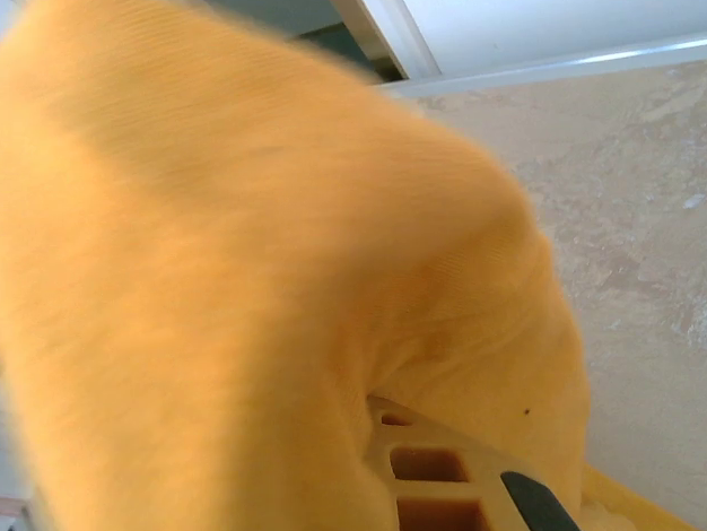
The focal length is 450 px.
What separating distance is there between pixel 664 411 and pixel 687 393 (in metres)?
0.018

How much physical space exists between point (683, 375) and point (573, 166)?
0.210m

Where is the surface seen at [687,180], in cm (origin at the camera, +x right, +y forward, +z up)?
(26.9, 35.5, 6.9)

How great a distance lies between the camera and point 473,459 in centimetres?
6.8

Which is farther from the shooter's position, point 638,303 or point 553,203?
point 553,203

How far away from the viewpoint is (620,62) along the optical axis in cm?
45.0

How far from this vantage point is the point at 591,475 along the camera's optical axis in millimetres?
285

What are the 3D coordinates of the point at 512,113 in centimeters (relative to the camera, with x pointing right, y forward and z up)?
(18.0, 50.0, 17.2)

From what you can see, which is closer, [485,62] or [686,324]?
[686,324]

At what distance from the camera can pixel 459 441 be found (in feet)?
0.242

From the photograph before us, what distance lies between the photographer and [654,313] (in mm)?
322

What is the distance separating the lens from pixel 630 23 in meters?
0.501

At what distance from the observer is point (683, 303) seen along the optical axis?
31.5 cm

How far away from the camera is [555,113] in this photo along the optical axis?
46.4cm

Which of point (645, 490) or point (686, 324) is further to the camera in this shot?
point (686, 324)

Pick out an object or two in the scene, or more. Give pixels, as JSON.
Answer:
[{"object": "yellow cloth", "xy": [255, 276]}]

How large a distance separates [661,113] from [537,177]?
0.381 ft

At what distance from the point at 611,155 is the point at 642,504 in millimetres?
287
